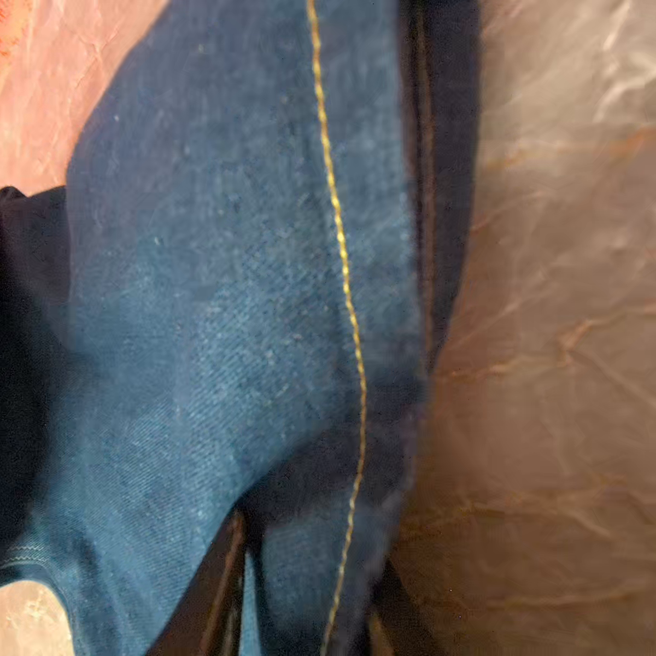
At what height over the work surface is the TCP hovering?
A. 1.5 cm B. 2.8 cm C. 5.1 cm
A
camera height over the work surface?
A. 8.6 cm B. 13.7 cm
A
